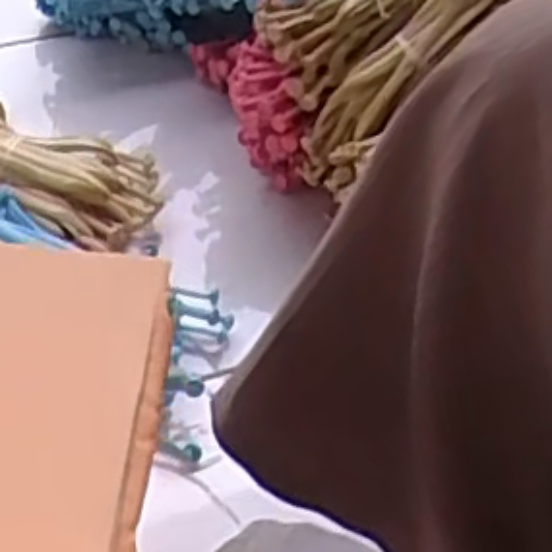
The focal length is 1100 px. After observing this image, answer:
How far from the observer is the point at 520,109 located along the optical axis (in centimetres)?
36.4

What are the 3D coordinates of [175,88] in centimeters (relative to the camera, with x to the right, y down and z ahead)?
(-8.5, -15.9, 92.1)

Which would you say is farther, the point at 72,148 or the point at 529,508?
the point at 72,148

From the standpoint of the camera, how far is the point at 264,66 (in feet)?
2.594

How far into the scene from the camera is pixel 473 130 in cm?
37.9

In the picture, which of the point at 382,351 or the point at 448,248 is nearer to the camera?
the point at 448,248

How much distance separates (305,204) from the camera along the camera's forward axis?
2.771ft

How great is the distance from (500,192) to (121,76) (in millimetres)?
619

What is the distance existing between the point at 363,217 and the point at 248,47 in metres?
0.393

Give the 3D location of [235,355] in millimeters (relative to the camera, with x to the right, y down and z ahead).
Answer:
(-28, 55, 762)

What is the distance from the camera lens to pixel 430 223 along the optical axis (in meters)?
0.401

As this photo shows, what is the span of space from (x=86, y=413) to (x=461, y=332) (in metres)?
0.145

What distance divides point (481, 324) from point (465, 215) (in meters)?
0.040

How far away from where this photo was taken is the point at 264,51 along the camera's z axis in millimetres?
793

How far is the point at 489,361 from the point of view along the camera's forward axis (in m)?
0.408

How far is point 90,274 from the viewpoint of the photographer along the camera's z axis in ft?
1.503

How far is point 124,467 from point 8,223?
40.4 cm

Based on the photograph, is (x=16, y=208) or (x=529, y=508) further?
(x=16, y=208)

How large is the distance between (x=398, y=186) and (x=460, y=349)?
0.064m

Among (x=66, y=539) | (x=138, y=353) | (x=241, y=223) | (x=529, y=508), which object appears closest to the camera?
(x=66, y=539)

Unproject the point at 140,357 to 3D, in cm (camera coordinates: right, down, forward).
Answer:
(-5.4, 3.2, 43.4)

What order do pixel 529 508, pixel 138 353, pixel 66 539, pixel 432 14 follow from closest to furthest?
1. pixel 66 539
2. pixel 138 353
3. pixel 529 508
4. pixel 432 14

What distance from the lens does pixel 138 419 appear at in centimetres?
42.1
